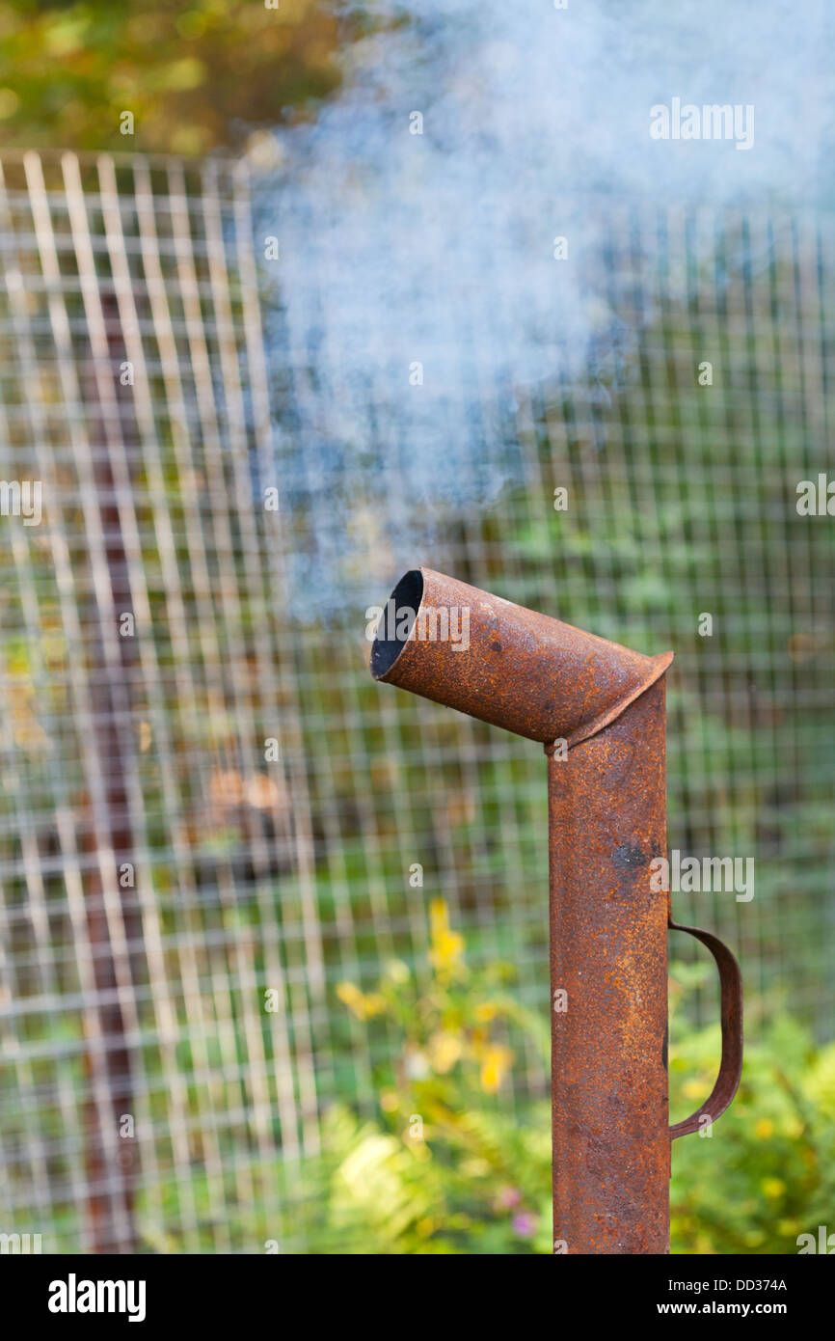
Query: In the actual world, the curved metal handle seen at 729,1032 is how far from the rusty metal pipe seen at 586,886?
Result: Best guess: 6.7 inches.
Query: What is the distance between the camera and the curved metal handle?
Result: Approximately 33.4 inches.
Query: What's the range from the camera to the point at 530,680?
Result: That's 29.9 inches.
Query: Find out if the rusty metal pipe seen at 586,886 is farther than 20 inches from the camera
Result: Yes
Query: What's the distance from my viewpoint to the point at 498,706?
Result: Looks like 30.3 inches.
Query: distance from camera to the point at 633,1026?
Result: Estimated at 30.8 inches.
Query: Is the point at 588,966 more distant from the camera than 10 inches?
Result: Yes
